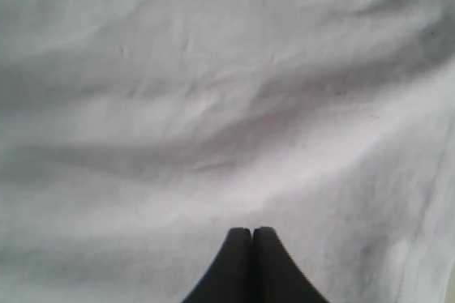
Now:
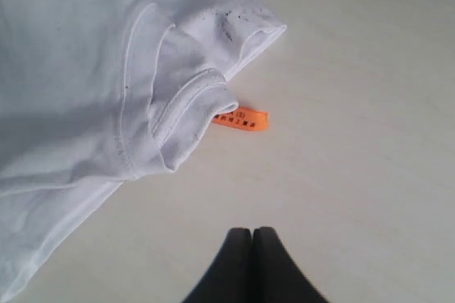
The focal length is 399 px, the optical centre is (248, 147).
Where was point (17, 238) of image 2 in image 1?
out of view
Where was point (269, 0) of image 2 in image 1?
out of view
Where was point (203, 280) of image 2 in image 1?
on the gripper
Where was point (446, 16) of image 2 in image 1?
out of view
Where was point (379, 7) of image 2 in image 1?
out of view
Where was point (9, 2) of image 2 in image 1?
out of view
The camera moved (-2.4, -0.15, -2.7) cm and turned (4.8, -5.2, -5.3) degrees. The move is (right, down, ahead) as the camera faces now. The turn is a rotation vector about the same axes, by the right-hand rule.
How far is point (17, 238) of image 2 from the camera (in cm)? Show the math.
Match in image 1: out of view, so can't triangulate
Depth by eye: about 25.1 cm
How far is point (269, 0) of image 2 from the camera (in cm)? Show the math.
Match in image 1: out of view, so can't triangulate
Depth by eye: about 25.7 cm
